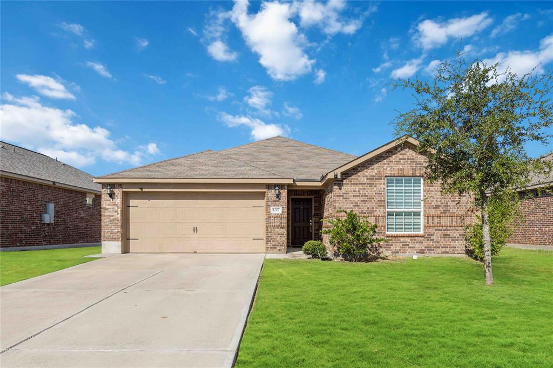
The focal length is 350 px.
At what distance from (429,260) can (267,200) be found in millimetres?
6284

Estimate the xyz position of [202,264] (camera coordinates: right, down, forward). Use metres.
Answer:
(-2.33, 2.53, 10.83)

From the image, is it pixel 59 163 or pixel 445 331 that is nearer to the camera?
pixel 445 331

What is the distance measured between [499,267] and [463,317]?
6467 mm

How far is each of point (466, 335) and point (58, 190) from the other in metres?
20.4

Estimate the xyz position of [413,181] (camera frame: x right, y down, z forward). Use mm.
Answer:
(5011, -109, 12648)

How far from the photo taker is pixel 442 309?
5812 mm

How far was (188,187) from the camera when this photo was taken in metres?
14.1

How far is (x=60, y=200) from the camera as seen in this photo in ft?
62.4

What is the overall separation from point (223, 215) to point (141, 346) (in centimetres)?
1001

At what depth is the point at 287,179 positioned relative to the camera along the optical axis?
1386cm

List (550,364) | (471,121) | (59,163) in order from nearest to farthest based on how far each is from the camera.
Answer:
(550,364) < (471,121) < (59,163)

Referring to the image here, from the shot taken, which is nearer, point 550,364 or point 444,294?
point 550,364

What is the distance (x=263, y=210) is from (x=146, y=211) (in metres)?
4.84

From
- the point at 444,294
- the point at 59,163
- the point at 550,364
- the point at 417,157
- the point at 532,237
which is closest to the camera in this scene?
the point at 550,364

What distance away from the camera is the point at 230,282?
803 cm

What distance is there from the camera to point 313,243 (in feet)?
41.3

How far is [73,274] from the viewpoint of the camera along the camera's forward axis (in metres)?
9.25

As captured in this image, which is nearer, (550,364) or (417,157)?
(550,364)

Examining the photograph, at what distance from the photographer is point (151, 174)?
14.2 metres

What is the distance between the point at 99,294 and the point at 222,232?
7419 mm

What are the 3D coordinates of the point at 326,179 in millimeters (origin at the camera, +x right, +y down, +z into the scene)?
(1919, -174, 13133)

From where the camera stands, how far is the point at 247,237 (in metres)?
14.2
